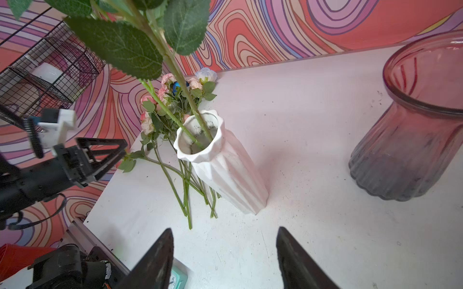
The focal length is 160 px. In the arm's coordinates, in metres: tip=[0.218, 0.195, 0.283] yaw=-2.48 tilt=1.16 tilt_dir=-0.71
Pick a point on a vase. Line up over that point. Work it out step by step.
Vase: at (222, 164)
Where the gripper would land: (282, 262)
Offset right in the picture ≈ -0.027 m
Offset up in the picture ≈ 0.088 m
Picture right, in the arm's axes = (cos(yaw), sin(yaw)) = (cos(-2.48), sin(-2.48)) = (-0.789, -0.614)
Picture up, in the arm's axes = (-sin(yaw), cos(yaw)) = (0.614, -0.789)
Move = offset right * picture right + offset up * picture up = -0.027 * (-0.789, -0.614) + 0.088 * (0.614, -0.789) = (0.075, -0.053) m
Goal = tip + move = (0.218, 0.195) + (0.075, -0.053) = (0.293, 0.142) m
Distance to move = sqrt(0.075^2 + (-0.053)^2) = 0.092 m
Already lined up (within 0.02 m)? 0.092 >= 0.02, so no
